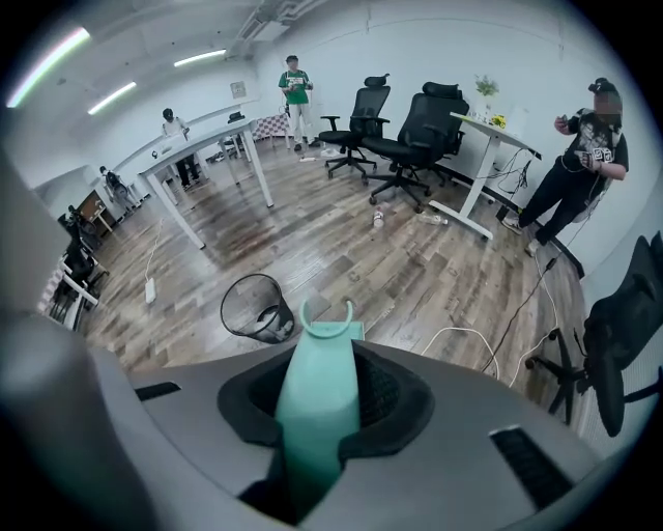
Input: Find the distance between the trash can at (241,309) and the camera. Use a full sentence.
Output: In camera coordinates, the trash can at (241,309) has a depth of 0.633 m.
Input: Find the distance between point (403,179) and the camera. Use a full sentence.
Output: In camera coordinates, point (403,179) has a depth of 1.225 m.
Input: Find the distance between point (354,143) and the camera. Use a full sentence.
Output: In camera coordinates, point (354,143) has a depth of 1.403 m.
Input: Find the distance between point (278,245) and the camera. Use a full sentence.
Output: In camera coordinates, point (278,245) has a depth of 1.029 m.
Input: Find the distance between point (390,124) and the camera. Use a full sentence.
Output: In camera coordinates, point (390,124) has a depth of 1.809 m.
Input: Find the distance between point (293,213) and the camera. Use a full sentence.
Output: In camera coordinates, point (293,213) has a depth of 1.249 m.
